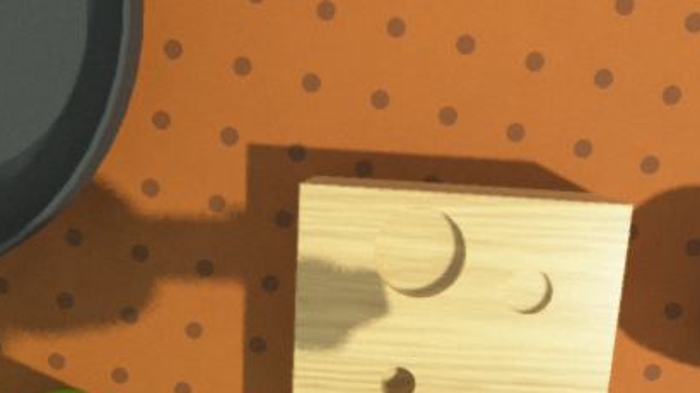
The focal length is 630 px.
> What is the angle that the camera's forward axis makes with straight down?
7 deg
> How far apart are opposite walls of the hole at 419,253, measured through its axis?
0.031m
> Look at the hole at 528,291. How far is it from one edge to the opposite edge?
0.016m
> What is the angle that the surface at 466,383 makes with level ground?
0 deg
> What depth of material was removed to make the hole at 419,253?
0.006m
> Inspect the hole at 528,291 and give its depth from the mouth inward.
0.003m
